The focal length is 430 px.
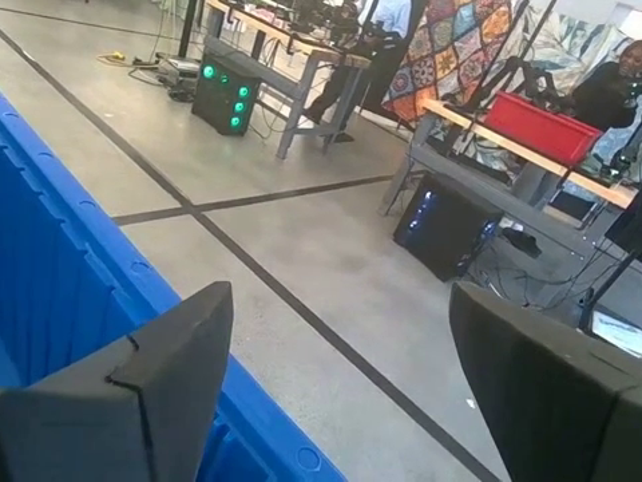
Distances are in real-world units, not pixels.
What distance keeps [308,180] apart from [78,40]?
2723 mm

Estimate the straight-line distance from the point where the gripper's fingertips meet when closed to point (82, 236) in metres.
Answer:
0.191

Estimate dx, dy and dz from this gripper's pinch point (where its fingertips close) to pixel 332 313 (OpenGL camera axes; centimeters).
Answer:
(4.5, -31.4, -186.3)

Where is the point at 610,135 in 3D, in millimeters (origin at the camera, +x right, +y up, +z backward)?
(1674, 609, -2573)

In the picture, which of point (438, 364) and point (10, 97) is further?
point (10, 97)

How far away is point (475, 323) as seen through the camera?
92 millimetres

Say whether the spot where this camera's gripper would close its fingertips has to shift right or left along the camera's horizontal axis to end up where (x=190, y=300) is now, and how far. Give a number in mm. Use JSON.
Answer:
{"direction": "left", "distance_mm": 32}

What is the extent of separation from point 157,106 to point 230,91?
620 mm

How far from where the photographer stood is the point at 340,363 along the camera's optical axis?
1.736 meters

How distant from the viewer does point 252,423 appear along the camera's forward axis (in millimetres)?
170

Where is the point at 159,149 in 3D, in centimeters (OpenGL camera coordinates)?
(-103.5, 58.7, -268.9)

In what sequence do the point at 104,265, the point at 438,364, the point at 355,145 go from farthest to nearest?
the point at 355,145
the point at 438,364
the point at 104,265

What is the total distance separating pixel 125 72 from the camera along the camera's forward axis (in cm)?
362.1

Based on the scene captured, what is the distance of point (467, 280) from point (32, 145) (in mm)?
2657

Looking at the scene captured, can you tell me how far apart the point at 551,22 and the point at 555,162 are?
2738 millimetres

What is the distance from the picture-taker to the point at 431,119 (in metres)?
2.755

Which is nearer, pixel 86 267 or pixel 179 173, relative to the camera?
pixel 86 267

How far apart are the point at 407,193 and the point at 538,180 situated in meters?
0.872

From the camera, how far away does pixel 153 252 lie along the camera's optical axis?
1.863 m

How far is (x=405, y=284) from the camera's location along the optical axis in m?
2.425

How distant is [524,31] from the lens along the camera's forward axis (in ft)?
14.073

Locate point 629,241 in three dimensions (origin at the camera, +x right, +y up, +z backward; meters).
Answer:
(2.353, -0.005, -3.409)

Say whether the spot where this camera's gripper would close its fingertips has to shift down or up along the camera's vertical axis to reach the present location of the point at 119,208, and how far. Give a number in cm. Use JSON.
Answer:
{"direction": "up", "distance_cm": 17.8}

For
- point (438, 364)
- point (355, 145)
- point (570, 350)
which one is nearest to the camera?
point (570, 350)

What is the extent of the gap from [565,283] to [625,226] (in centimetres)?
137.6

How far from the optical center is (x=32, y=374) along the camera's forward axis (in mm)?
324

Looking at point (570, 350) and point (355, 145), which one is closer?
point (570, 350)
